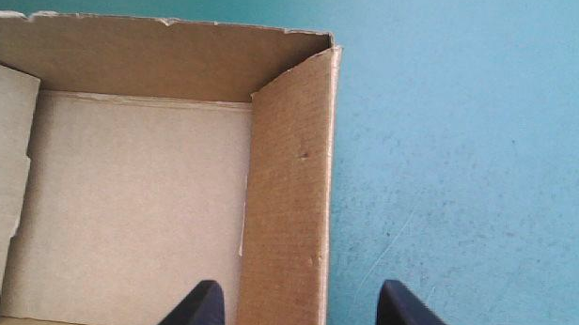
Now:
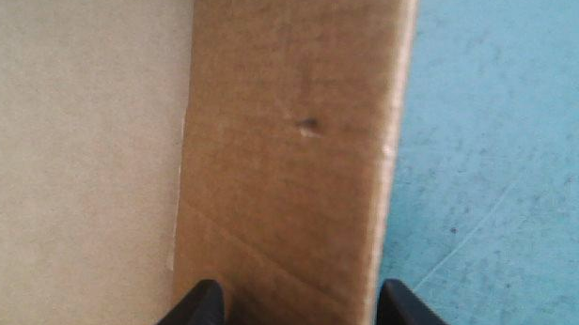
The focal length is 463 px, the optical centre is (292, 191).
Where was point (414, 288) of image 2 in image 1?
[371, 268]
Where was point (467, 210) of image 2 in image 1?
[394, 223]
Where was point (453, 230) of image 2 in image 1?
[388, 234]
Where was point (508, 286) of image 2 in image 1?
[421, 263]
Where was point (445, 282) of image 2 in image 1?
[387, 263]
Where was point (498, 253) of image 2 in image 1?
[413, 245]
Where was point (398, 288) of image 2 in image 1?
on the gripper
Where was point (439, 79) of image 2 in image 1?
[371, 157]
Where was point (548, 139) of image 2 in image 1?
[431, 183]
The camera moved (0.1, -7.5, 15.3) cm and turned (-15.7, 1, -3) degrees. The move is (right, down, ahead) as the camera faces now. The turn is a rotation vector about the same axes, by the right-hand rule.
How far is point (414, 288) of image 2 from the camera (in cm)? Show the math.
Same point in image 1: (371, 268)
Lens distortion: small
With the camera's turn undone = (371, 268) rotated by (15.7, -1, 3) degrees = (361, 144)
Disparity in y = 144 - 288 = -144 px
Pixels from centre = 144 - 191 = -47 px
Depth = (focal length * move down - pixels from centre * move ahead) / disparity = (463 * (-7.5) - (-47) * 15.3) / (-144) = (-3472.5 - (-719.1)) / (-144) = -2753.4 / (-144) = 19.1 cm
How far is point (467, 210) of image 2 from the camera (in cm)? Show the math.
Same point in image 1: (394, 223)
Lens distortion: small
With the camera's turn undone = (394, 223) rotated by (15.7, -1, 3) degrees = (389, 100)
Disparity in y = 100 - 210 = -110 px
Pixels from centre = 100 - 191 = -91 px
Depth = (focal length * move down - pixels from centre * move ahead) / disparity = (463 * (-7.5) - (-91) * 15.3) / (-110) = (-3472.5 - (-1392.3)) / (-110) = -2080.2 / (-110) = 18.9 cm
